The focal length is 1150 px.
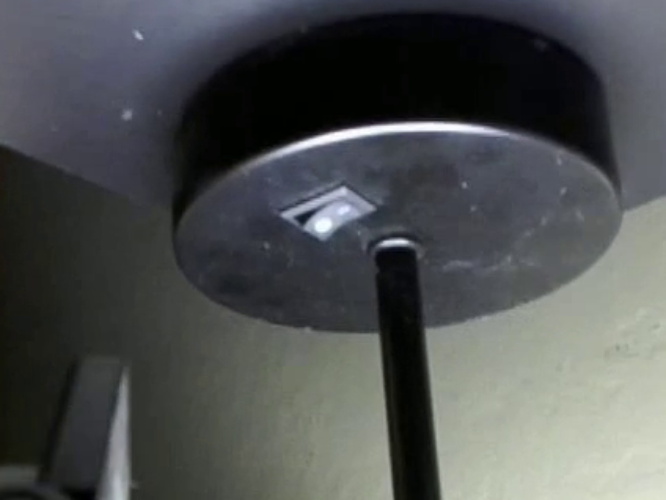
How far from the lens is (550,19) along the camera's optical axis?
27.0 centimetres

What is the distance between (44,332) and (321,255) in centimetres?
49.5

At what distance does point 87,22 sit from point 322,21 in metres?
0.05

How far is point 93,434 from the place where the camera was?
13.2 cm

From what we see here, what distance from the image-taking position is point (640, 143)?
317mm

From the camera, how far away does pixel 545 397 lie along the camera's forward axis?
0.49 metres

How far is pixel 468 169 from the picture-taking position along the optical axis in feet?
0.90

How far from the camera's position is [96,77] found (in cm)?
28.0

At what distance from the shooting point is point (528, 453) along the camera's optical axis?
0.50m

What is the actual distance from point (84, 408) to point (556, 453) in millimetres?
375

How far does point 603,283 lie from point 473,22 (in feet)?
0.76

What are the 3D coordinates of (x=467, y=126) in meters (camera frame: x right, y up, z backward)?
(0.029, 0.027, -0.263)

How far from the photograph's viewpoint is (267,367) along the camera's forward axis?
1.997 feet

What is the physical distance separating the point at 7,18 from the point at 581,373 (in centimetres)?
30.2

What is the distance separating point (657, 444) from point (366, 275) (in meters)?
0.19

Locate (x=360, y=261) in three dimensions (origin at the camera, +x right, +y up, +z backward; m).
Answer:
(0.007, -0.003, -0.315)

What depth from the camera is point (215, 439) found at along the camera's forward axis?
633mm

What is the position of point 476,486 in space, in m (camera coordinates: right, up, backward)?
(0.062, -0.104, -0.512)
